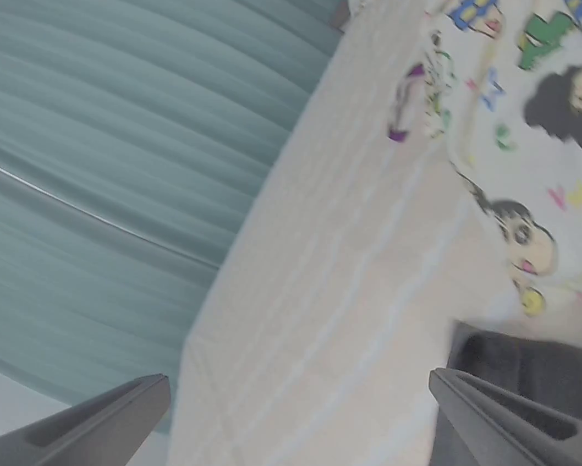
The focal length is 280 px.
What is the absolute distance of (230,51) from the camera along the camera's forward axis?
1.139m

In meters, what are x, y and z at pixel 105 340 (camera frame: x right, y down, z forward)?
(-1.171, 0.675, 1.528)

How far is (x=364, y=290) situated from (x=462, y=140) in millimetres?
180

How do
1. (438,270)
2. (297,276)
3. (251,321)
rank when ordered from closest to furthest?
(438,270), (297,276), (251,321)

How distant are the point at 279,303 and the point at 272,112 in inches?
41.64

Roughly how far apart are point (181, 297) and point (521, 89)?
5.428ft

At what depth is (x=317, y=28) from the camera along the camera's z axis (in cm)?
118.7

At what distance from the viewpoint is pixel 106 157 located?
118.8cm

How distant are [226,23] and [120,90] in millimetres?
568

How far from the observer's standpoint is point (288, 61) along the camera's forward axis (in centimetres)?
120.4

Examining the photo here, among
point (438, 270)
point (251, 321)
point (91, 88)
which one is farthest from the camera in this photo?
point (91, 88)

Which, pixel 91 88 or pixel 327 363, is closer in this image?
pixel 327 363

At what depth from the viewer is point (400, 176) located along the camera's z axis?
1.020ft

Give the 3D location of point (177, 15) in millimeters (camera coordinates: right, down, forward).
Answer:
(-503, -967, 1027)

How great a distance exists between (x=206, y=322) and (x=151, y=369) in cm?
107.8

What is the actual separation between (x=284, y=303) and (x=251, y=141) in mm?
1028

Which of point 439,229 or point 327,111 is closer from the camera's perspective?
point 439,229

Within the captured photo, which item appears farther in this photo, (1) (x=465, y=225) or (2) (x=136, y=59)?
(2) (x=136, y=59)

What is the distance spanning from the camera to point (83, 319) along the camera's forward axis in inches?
57.07

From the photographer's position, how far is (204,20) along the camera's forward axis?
1.062 m

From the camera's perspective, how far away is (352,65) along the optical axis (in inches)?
25.43

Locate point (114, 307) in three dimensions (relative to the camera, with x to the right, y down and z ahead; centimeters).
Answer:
(-103.2, 43.0, 146.6)

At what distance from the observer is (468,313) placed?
0.571ft
